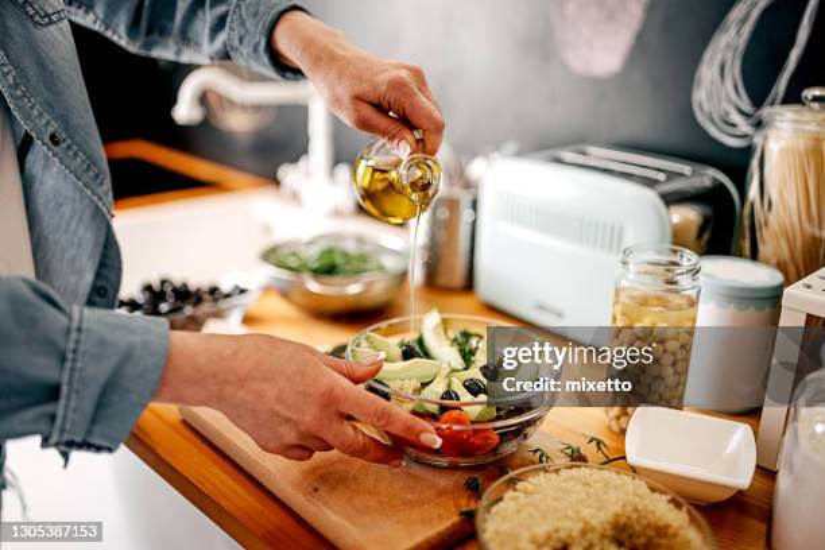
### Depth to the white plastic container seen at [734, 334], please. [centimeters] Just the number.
117.4

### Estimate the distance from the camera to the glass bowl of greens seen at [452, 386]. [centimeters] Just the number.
111.7

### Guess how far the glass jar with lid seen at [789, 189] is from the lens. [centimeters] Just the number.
120.0

